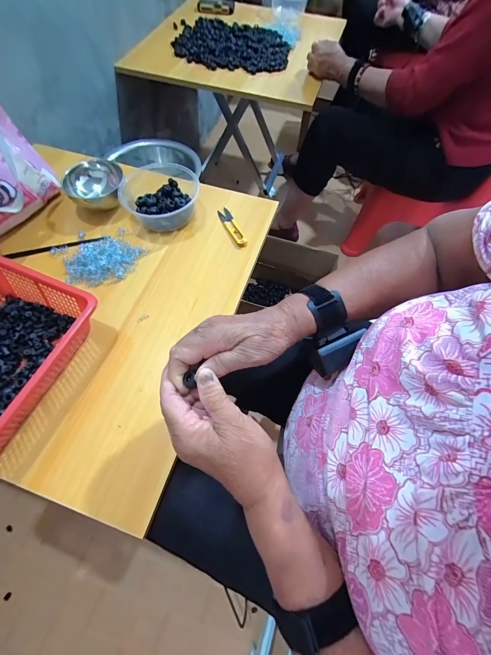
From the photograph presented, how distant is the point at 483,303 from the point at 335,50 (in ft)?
2.871

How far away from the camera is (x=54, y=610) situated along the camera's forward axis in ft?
2.181

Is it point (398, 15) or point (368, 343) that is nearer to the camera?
point (368, 343)

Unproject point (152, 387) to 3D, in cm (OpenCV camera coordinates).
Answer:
(-13.6, 8.7, 40.3)

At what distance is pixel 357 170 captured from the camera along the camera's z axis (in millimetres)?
868

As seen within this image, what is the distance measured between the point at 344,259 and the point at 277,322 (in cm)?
97.0

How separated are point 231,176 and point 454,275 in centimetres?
126.3

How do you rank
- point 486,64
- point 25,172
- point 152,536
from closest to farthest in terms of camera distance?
point 152,536 < point 25,172 < point 486,64

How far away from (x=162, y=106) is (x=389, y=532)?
134.4cm

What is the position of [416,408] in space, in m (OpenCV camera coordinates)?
(0.123, 0.058, 0.201)

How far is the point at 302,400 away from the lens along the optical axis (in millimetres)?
353

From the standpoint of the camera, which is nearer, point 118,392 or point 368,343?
point 368,343

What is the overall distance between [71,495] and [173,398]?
8.40 inches

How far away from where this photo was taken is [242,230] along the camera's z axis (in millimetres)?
529

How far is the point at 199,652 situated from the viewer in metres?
0.640

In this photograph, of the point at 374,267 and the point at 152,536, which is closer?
the point at 374,267

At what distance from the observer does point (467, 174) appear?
79.5 centimetres

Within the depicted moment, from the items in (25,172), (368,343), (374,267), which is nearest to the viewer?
(368,343)

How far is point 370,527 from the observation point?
0.616 feet

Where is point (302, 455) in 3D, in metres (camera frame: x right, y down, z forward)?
(0.063, 0.142, 0.308)

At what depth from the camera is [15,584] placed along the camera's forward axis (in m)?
0.680

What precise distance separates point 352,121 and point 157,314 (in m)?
0.769

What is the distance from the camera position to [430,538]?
0.500 feet
